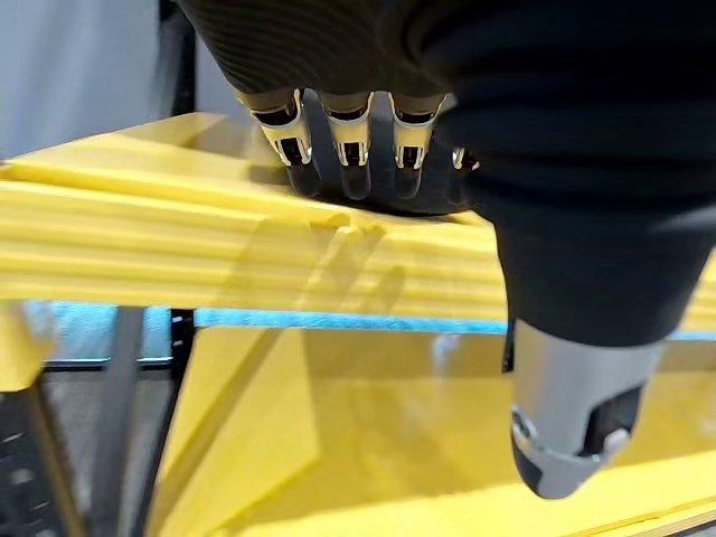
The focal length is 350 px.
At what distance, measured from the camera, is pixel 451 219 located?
191 mm

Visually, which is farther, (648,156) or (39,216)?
(39,216)

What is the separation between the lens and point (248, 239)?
13.6 centimetres

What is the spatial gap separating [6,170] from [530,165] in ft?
0.607

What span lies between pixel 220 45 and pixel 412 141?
0.284ft

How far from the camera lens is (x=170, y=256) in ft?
0.425

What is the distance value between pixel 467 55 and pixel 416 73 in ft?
0.098

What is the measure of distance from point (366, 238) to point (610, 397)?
4.00 inches

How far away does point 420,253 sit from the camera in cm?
17.0

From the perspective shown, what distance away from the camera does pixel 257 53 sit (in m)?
0.088

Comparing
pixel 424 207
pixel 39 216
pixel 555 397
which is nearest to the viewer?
pixel 555 397

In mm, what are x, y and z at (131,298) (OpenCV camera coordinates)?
(-87, 4, 131)

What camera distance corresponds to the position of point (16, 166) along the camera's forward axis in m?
0.140

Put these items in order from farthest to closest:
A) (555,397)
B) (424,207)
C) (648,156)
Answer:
(424,207), (555,397), (648,156)

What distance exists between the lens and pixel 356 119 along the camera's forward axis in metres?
0.137

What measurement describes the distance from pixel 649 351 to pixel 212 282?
0.445ft

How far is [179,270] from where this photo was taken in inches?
5.22

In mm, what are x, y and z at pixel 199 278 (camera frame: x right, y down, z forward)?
(-64, -4, 136)

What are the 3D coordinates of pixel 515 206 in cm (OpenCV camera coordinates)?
(2.7, -1.5, 6.5)

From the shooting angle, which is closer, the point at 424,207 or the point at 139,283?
the point at 139,283

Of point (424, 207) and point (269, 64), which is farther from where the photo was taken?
point (424, 207)

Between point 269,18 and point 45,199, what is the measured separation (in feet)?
0.341

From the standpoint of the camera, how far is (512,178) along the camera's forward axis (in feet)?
0.212
